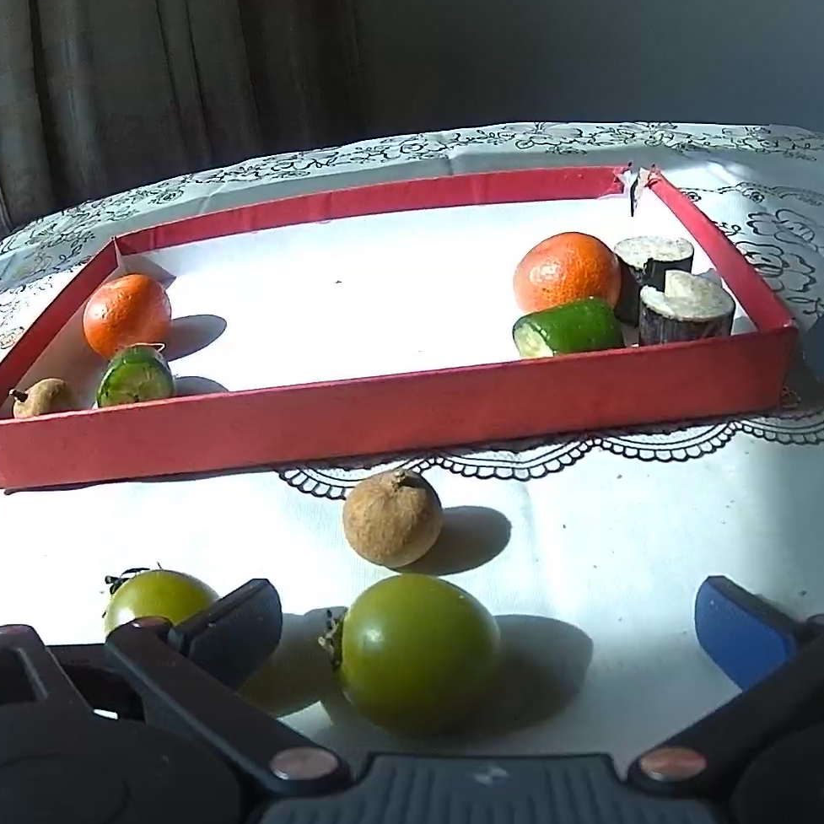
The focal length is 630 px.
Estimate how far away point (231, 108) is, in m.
0.822
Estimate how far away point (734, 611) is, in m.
0.117
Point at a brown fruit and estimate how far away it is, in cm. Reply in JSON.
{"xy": [390, 511], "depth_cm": 15.7}
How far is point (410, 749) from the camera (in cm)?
12.8
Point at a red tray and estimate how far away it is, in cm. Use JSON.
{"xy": [714, 379], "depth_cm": 19.8}
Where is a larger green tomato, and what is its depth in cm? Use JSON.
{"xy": [414, 644], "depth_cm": 11.7}
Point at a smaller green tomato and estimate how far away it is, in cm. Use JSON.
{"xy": [170, 595], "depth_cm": 12.4}
